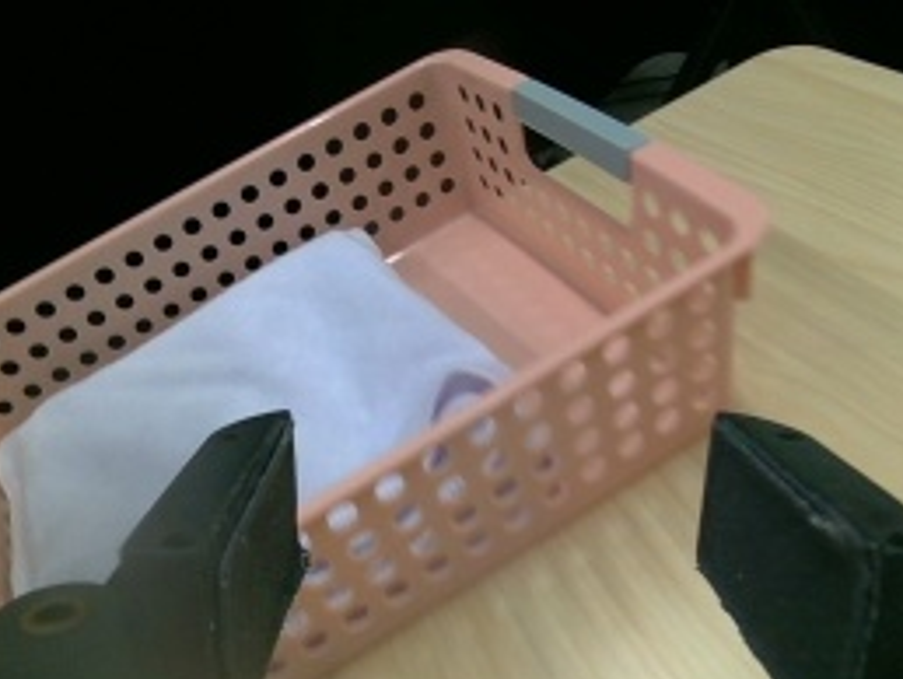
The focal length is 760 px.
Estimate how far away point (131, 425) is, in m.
0.317
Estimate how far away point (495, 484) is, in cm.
23.3
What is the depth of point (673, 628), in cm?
23.2
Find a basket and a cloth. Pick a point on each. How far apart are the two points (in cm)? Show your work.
Basket: pixel (600, 351), depth: about 21.0 cm
Cloth: pixel (271, 351), depth: about 31.9 cm
Difference in the image plane: about 11.4 cm
Depth difference = 31.9 - 21.0 = 10.9 cm
Distance = sqrt(difference in the image plane^2 + depth difference^2) = sqrt(11.4^2 + 10.9^2) = 15.8 cm
